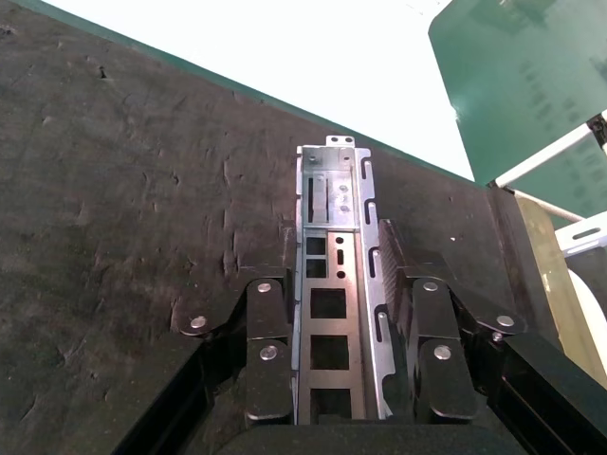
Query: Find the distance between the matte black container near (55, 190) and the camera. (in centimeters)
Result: Close to 14 cm.
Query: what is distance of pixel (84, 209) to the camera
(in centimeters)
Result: 14 cm.
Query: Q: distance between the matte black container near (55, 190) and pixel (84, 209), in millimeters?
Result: roughly 11 mm
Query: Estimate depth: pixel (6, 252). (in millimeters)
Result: The depth is 124 mm.
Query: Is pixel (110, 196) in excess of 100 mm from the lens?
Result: Yes.
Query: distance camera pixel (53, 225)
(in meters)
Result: Roughly 0.13 m from the viewpoint.
